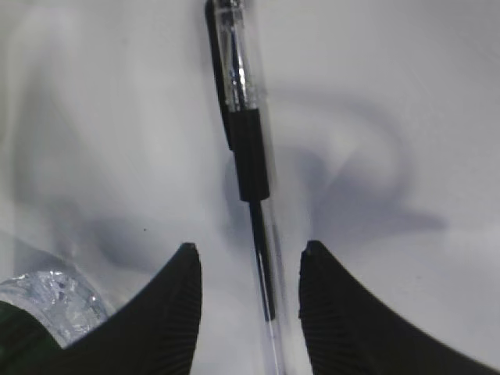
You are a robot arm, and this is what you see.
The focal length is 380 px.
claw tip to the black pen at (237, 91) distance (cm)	5.1
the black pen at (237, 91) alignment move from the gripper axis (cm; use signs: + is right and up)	-0.3, 4.6
